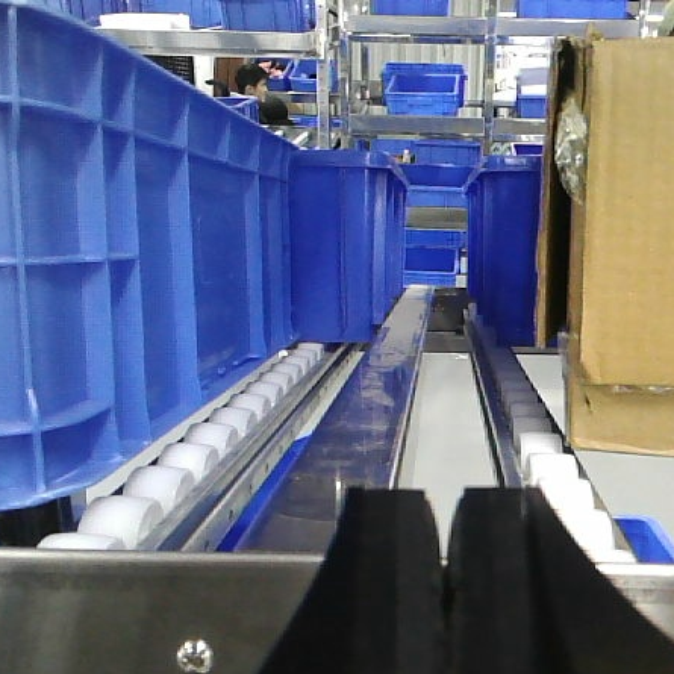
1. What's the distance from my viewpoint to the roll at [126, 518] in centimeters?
Depth: 27.3 cm.
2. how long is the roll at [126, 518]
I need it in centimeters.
My estimate is 2.4 cm.
